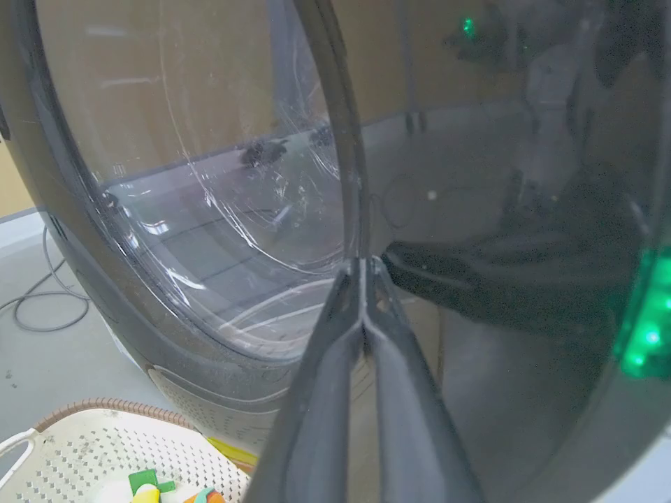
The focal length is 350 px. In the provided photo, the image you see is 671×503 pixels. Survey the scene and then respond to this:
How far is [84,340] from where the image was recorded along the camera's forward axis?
680 mm

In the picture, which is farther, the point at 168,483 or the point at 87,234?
the point at 168,483

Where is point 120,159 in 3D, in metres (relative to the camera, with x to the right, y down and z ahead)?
(-0.193, -0.083, 0.316)

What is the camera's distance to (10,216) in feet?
2.898

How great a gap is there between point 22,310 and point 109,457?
18.46 inches

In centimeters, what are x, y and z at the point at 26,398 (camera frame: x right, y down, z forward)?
(-51.7, 24.6, 58.0)

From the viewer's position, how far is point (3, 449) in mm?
360

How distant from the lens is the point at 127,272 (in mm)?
323

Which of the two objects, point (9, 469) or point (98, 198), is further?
point (9, 469)

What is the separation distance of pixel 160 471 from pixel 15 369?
38.3cm

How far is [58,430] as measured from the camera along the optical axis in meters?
0.407

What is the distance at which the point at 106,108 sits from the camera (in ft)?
0.961

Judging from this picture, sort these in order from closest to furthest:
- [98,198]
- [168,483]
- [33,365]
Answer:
[98,198], [168,483], [33,365]

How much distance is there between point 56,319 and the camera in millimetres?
720

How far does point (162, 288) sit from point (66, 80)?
188 mm

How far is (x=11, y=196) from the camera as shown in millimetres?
867

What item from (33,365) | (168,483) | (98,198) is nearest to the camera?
(98,198)

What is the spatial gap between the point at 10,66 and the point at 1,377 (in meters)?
0.600

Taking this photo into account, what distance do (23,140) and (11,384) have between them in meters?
0.526

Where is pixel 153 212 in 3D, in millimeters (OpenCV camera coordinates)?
(-170, -36, 329)

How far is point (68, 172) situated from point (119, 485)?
422 mm

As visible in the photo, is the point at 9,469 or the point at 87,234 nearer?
the point at 87,234

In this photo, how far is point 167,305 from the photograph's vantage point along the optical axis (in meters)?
0.314
